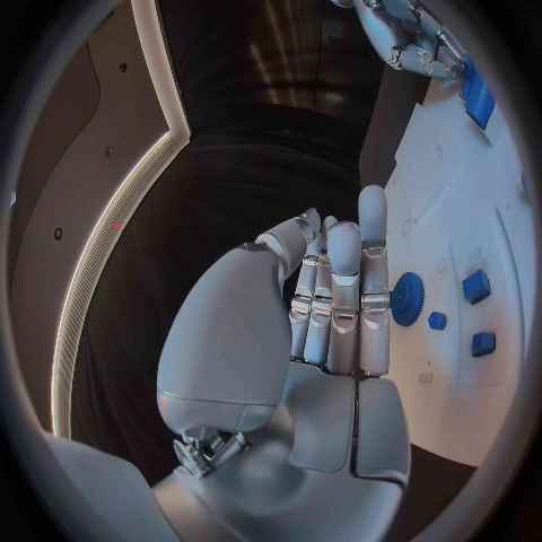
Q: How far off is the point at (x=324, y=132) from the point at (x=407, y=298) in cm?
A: 120.9cm
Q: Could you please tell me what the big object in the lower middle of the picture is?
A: It is a grey robotic hand with jointed fingers.
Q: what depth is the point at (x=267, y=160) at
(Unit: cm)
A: 99.0cm
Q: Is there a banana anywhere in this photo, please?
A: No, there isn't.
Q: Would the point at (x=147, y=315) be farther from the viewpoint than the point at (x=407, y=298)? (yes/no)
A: yes
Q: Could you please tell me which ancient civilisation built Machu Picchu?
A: Machu Picchu was built by the Inca civilisation.
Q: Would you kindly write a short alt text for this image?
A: A fisheye view of a robot's hand beside a pale work surface with several blue parts on it.
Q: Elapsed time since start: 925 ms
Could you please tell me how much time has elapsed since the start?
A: 925 ms
